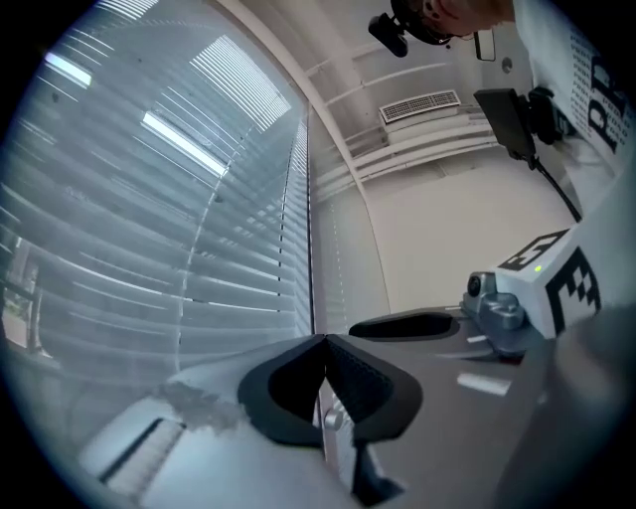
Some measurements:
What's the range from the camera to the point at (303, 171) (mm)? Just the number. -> 332
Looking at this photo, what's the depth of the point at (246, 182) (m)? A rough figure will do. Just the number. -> 0.19
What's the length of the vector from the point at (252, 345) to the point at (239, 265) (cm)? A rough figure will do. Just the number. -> 9
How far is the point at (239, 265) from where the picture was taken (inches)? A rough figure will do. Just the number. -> 6
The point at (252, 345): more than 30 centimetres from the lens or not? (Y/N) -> N
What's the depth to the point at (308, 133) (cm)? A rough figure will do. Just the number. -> 44
